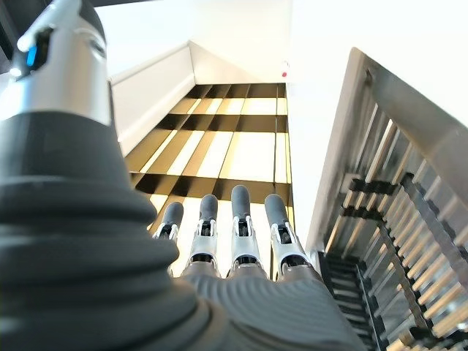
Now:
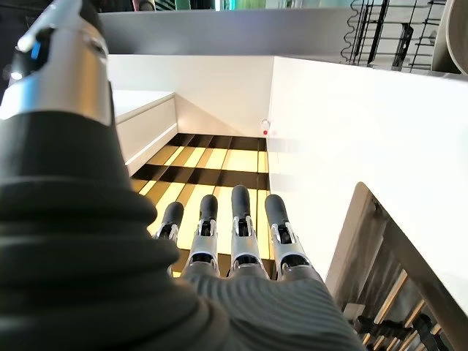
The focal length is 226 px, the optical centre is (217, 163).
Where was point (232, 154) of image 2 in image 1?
[250, 103]
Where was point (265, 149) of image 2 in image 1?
[284, 95]
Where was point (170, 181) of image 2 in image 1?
[192, 129]
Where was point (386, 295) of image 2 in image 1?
[375, 159]
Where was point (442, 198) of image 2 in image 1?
[399, 20]
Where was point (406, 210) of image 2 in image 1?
[380, 49]
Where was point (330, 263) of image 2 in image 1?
[329, 141]
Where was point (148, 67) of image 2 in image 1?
[161, 15]
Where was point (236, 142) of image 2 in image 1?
[254, 90]
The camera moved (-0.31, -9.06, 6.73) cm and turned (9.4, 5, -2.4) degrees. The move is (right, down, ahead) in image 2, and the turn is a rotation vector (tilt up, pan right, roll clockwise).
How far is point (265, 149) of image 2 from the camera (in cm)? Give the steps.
Match in image 1: (284, 95)
Lens distortion: small
Without the rotation = (284, 95) rotated by (-9.4, -5, 2.4) degrees = (263, 137)
Shift in y = 137 - 149 = -12 px
Pixels from centre = 137 - 163 = -26 px
Depth = (focal length · move down - pixels from centre · move ahead) / shift = (226 · (-9.06) - (-26) · 6.73) / (-12) = (-2047.56 - (-174.98)) / (-12) = -1872.58 / (-12) = 156.0 cm
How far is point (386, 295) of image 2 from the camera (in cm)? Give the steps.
Match in image 1: (375, 159)
Lens distortion: too large to triangulate
Depth by eye ≈ 25.5 cm
